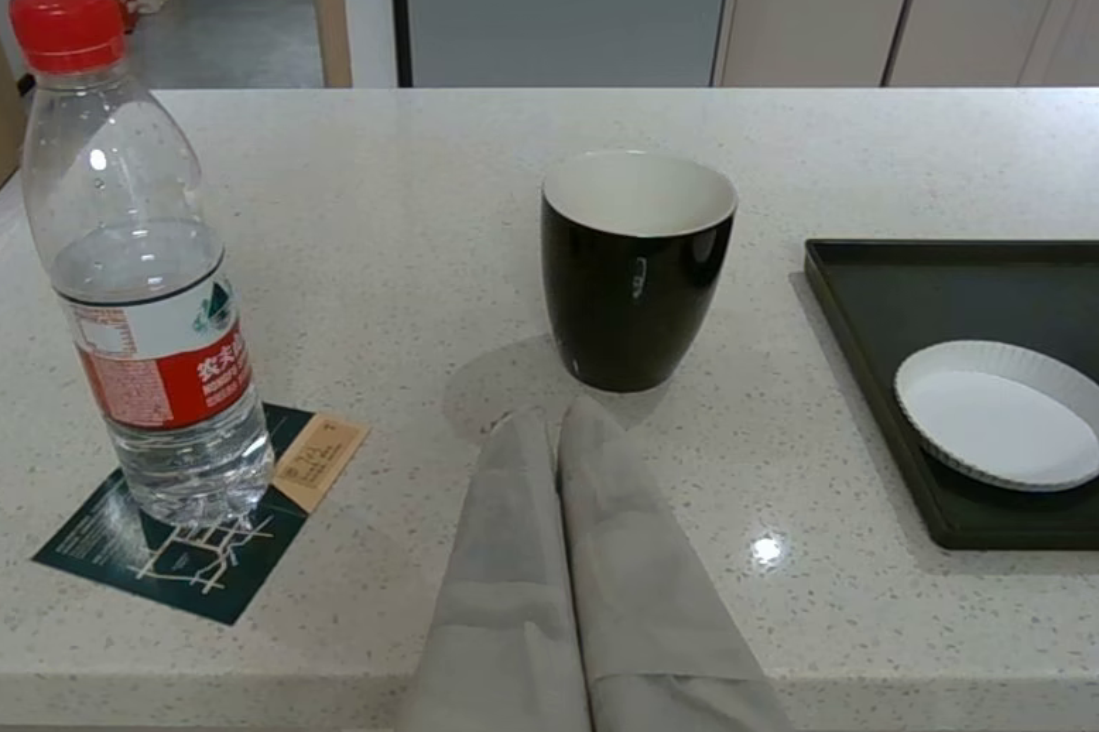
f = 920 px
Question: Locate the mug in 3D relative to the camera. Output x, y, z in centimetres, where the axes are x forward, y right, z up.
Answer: 47.9, 8.7, 14.6

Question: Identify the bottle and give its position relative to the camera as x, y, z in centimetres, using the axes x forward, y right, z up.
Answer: 31.1, -11.9, 8.6

